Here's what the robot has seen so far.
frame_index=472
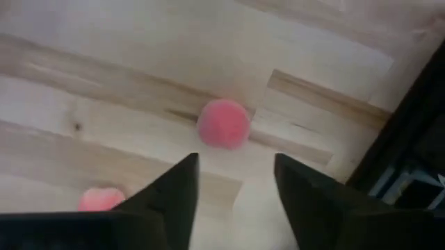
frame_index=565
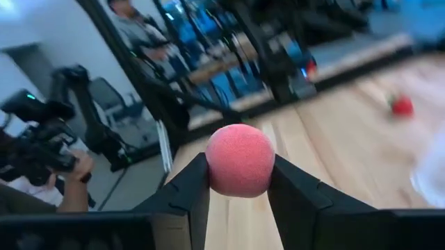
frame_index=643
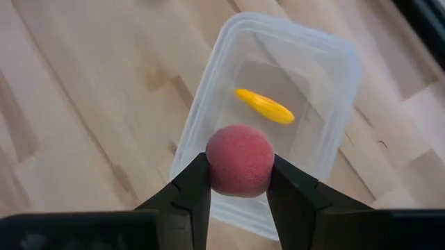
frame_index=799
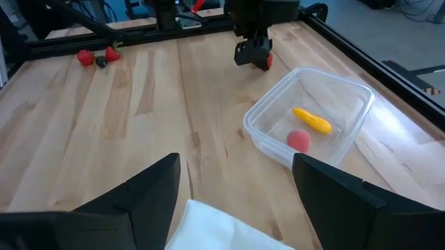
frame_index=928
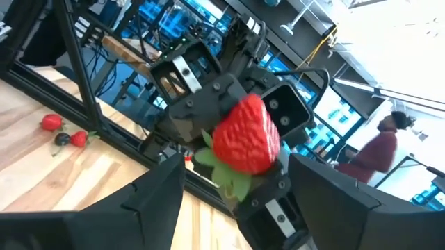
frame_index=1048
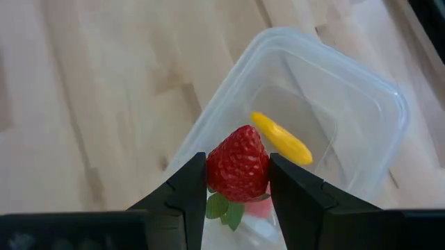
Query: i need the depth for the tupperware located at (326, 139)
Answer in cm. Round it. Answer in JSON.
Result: {"result_cm": 20}
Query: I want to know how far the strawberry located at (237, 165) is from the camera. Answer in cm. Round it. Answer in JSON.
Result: {"result_cm": 9}
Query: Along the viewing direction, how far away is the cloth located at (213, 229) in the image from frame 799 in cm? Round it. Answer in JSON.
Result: {"result_cm": 21}
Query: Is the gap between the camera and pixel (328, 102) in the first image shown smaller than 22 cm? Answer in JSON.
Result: {"result": true}
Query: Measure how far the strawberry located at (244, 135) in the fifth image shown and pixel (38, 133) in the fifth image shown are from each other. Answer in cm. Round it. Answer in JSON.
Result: {"result_cm": 47}
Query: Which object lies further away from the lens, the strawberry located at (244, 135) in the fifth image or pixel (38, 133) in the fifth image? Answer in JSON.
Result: {"result": "pixel (38, 133) in the fifth image"}
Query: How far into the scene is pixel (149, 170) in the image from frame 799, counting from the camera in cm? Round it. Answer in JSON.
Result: {"result_cm": 8}
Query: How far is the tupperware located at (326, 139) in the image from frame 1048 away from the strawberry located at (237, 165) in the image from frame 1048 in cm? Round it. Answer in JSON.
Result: {"result_cm": 14}
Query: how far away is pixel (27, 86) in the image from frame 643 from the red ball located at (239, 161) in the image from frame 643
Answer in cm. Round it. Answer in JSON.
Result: {"result_cm": 29}
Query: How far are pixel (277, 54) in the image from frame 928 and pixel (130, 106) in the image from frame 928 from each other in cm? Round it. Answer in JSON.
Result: {"result_cm": 281}
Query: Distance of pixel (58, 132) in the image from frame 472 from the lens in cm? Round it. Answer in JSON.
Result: {"result_cm": 15}
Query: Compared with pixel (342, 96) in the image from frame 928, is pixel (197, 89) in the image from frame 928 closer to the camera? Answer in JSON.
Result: {"result": true}
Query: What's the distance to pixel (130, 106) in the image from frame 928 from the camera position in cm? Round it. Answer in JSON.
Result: {"result_cm": 277}
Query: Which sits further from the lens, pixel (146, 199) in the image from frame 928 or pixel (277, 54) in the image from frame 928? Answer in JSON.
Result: {"result": "pixel (277, 54) in the image from frame 928"}
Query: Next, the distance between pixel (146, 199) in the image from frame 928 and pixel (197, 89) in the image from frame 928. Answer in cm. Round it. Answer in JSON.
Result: {"result_cm": 12}
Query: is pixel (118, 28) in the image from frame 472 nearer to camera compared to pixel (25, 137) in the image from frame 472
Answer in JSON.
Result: {"result": true}
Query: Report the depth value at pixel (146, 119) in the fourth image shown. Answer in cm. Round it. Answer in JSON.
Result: {"result_cm": 37}
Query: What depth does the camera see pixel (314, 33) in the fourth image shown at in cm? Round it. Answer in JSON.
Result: {"result_cm": 56}
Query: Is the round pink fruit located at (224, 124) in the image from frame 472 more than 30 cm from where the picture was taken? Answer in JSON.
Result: {"result": false}
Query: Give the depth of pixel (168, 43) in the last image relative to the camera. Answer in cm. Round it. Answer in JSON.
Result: {"result_cm": 23}
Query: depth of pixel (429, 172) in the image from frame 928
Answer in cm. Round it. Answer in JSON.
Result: {"result_cm": 349}
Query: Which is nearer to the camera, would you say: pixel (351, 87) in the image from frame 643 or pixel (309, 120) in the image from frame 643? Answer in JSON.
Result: {"result": "pixel (351, 87) in the image from frame 643"}
